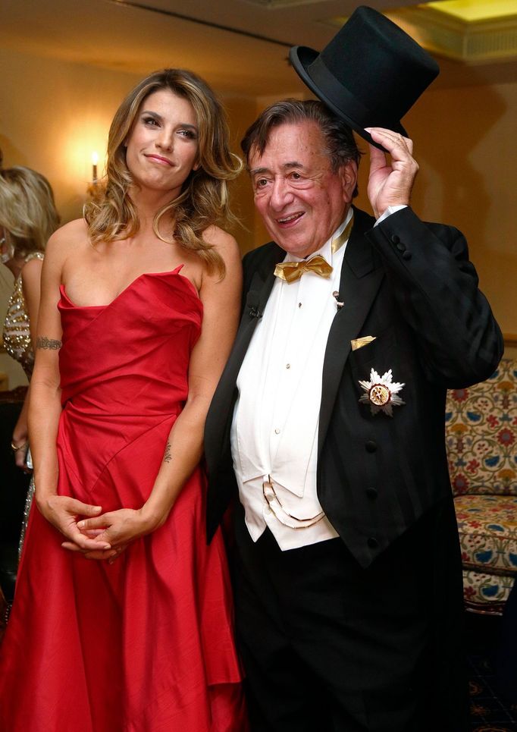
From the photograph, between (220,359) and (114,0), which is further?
(114,0)

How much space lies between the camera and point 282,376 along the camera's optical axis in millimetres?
1908

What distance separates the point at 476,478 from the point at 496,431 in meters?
0.26

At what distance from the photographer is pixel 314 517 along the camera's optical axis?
6.13 ft

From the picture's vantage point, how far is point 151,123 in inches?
79.6

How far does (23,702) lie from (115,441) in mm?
641

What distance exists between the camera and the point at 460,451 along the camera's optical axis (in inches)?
170

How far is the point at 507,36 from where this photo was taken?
5238 millimetres

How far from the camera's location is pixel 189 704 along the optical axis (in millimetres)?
1916

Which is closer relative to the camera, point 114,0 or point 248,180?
point 114,0

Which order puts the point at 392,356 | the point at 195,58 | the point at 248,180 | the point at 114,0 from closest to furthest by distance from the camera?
the point at 392,356
the point at 114,0
the point at 195,58
the point at 248,180

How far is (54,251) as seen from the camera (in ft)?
6.97

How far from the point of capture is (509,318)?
5859 millimetres

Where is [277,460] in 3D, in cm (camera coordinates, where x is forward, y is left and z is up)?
(188, -4, -21)

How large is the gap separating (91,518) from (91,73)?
488cm

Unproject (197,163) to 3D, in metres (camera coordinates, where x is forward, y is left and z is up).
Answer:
(2.08, 0.15, 0.50)

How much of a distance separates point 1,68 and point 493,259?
11.6 feet

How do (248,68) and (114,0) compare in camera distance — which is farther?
(248,68)

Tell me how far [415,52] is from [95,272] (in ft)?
2.91

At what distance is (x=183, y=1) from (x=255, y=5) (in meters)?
0.37

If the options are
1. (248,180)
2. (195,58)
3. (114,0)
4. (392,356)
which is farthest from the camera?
(248,180)

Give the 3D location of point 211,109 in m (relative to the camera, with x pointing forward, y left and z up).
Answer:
(2.04, 0.11, 0.61)

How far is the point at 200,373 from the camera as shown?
2033mm
